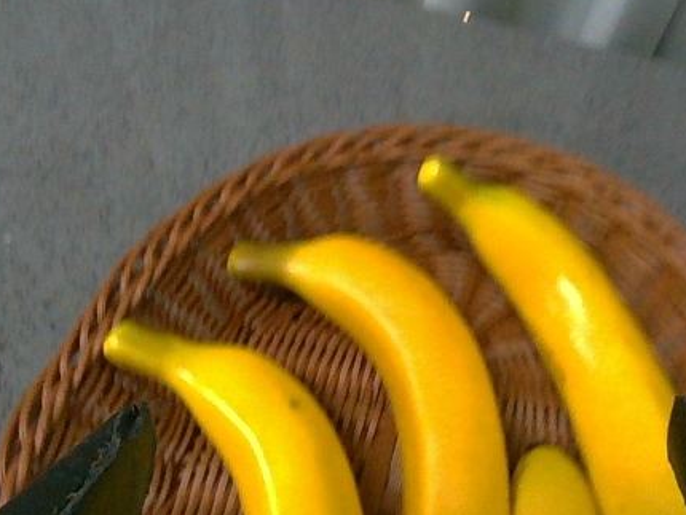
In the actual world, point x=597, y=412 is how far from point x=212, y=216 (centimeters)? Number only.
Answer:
16.7
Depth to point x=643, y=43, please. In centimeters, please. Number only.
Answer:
44.9
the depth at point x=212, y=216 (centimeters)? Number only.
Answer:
26.2
